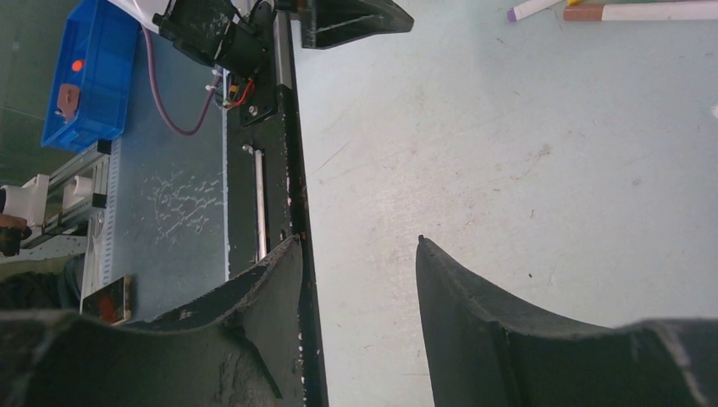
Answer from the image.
Operator: what depth is the spot at (x=2, y=174) at
(in metres) A rough figure will do.
Robot: Around 1.77 metres
Operator: What's the range from the camera to the spot at (x=642, y=238)? (in metres) A rough figure will do.
Robot: Around 0.27 metres
Operator: Which sits in front relative to the camera, the spot at (x=269, y=259) or the spot at (x=29, y=172)?
Robot: The spot at (x=269, y=259)
Operator: Depth-wise, which is further back, the spot at (x=682, y=306) or the spot at (x=295, y=211)?
Robot: The spot at (x=295, y=211)
